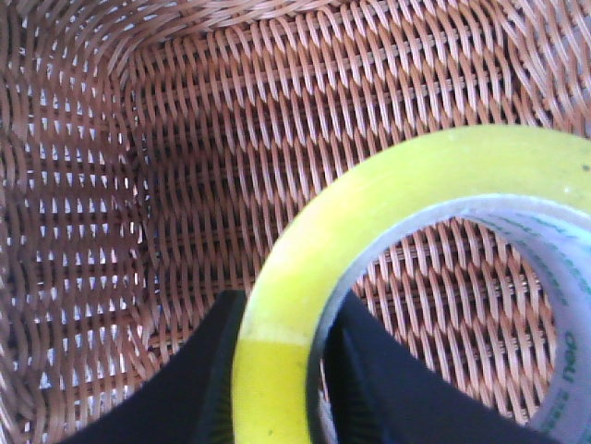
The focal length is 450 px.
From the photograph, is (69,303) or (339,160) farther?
(339,160)

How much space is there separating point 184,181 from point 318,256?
145mm

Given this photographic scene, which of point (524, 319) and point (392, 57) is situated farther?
point (392, 57)

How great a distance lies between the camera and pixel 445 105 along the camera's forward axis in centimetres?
20.6

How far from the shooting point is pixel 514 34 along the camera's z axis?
0.20 metres

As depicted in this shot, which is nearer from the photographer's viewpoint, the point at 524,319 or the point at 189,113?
the point at 524,319

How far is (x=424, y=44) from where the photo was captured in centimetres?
21.2

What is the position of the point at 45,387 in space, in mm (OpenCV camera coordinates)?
(-90, 67, 164)

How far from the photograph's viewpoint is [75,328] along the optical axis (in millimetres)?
179

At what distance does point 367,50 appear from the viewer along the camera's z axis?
0.709ft

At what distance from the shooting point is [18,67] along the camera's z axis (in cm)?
18.8

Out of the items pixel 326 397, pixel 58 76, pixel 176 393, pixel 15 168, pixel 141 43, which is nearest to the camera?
pixel 176 393

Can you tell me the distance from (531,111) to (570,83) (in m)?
0.02

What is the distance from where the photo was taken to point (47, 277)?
176 mm

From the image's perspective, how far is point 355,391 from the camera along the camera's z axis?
0.244 ft

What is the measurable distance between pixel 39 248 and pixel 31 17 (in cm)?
10.0

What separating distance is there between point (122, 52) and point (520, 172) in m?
0.21

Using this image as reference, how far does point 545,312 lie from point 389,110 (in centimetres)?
10.8

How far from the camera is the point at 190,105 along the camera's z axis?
0.740ft

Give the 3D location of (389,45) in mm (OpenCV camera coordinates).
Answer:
(44, -73, 214)

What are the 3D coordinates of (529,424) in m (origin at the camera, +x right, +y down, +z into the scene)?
(0.065, 0.062, 0.128)

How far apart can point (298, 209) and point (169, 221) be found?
6.3 centimetres

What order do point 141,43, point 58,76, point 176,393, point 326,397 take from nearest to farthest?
point 176,393 < point 326,397 < point 58,76 < point 141,43
